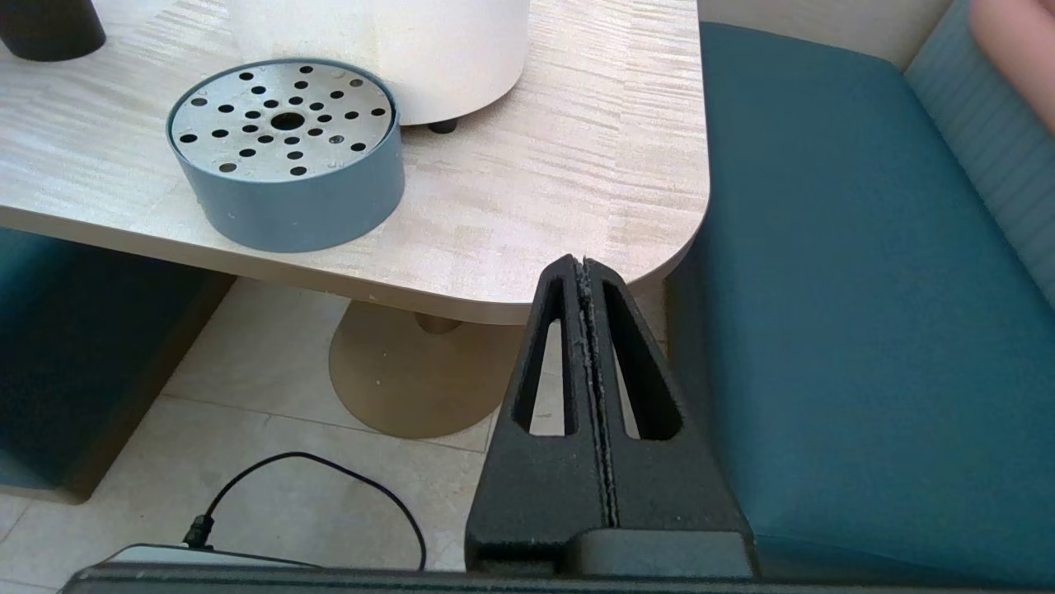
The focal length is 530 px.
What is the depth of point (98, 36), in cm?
39.5
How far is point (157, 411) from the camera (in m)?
0.965
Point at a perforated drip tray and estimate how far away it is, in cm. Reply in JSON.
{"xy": [283, 129], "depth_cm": 30.3}
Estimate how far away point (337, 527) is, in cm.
87.4
